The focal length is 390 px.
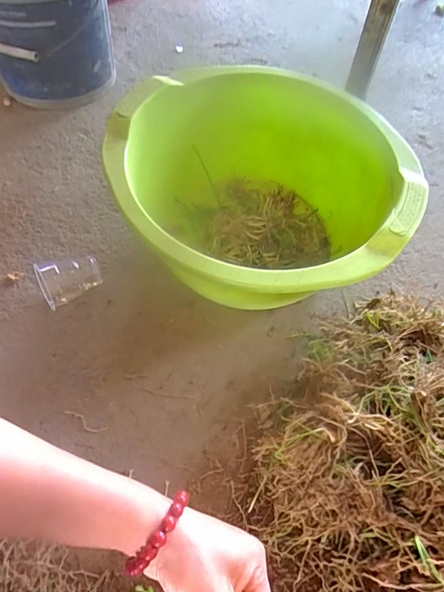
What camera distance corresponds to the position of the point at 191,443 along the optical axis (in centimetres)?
46.9

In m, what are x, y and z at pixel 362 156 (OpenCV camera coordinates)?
(0.205, -0.204, 0.571)

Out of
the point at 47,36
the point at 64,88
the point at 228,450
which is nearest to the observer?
the point at 228,450

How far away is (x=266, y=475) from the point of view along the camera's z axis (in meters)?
0.43

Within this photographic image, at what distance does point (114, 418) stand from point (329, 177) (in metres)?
0.49

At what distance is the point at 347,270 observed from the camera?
0.41m

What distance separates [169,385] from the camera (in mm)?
504

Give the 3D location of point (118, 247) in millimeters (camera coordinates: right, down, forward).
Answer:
(-164, -77, 620)

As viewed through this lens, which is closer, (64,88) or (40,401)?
(40,401)

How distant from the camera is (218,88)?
58.5 cm

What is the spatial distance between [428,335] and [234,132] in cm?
43.1

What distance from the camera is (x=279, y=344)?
54.8 cm

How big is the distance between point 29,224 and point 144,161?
0.22 m

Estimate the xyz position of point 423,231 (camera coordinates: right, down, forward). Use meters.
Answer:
(0.344, -0.109, 0.668)

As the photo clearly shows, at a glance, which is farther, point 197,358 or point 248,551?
point 197,358

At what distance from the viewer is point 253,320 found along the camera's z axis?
0.57 meters

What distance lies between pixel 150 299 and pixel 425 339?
1.226 feet

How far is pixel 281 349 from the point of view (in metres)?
0.54

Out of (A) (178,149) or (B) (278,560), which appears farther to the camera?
(A) (178,149)

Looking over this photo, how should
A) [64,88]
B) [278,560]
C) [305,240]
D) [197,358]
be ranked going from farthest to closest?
[64,88] > [305,240] > [197,358] > [278,560]

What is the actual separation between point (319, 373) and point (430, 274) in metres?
0.29

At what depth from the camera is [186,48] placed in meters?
0.93

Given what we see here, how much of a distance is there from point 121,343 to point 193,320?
0.10 m
